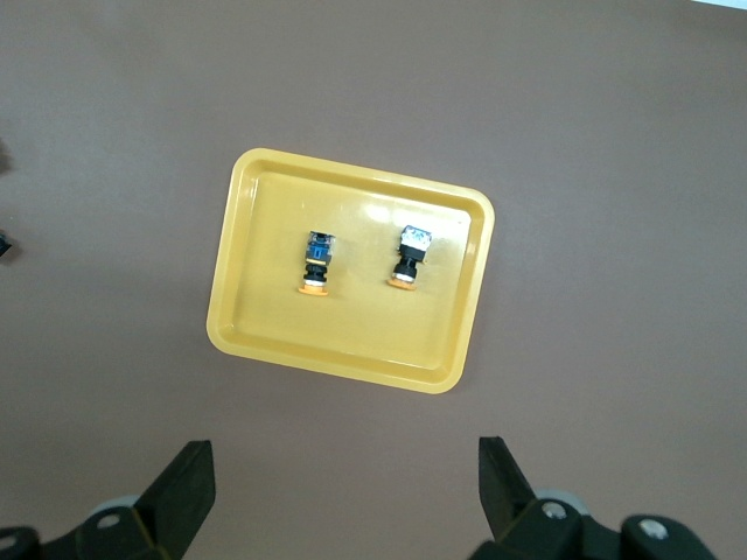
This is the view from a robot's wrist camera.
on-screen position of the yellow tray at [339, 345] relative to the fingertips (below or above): above
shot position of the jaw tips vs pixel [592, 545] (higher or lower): higher
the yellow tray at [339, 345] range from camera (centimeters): 60.1
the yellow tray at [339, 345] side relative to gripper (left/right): left
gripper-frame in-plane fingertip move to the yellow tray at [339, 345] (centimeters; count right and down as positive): (-3.4, 7.6)
